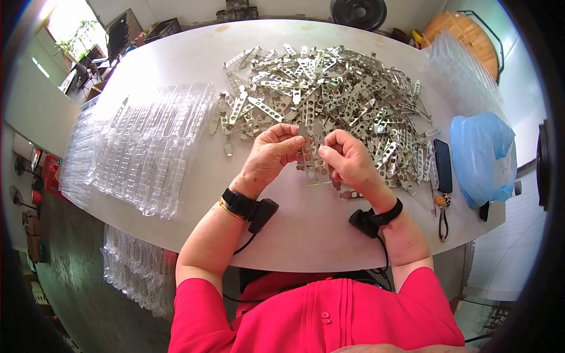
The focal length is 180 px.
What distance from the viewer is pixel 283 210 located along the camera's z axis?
14.37 inches

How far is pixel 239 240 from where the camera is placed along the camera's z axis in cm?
32.6

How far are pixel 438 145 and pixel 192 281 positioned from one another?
70.4cm

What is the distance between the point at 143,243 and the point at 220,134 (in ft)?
1.720

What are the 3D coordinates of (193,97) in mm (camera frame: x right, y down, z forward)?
(-220, -181, 424)

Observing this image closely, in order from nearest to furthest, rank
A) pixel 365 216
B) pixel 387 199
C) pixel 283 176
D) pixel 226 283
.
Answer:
pixel 387 199, pixel 365 216, pixel 283 176, pixel 226 283

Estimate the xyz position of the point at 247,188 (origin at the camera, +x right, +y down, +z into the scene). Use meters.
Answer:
(-0.048, 0.040, 0.312)

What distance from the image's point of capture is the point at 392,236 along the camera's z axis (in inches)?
10.85

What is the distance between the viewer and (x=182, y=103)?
1.384ft

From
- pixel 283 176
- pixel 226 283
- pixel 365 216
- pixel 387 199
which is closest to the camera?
pixel 387 199

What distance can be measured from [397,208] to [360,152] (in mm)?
126

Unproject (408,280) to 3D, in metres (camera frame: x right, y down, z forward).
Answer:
(0.260, 0.224, 0.225)

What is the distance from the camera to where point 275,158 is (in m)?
0.310

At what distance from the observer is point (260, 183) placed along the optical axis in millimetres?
324

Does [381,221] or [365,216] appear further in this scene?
[365,216]

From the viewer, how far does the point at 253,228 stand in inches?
12.84

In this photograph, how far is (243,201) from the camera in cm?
31.0

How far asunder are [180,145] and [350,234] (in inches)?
17.12

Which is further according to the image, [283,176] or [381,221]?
[283,176]

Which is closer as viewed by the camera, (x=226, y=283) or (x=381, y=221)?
(x=381, y=221)

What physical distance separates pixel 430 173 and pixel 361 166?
0.302m

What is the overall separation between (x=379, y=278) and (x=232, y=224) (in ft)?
1.282

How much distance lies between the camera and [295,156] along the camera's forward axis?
1.153 ft
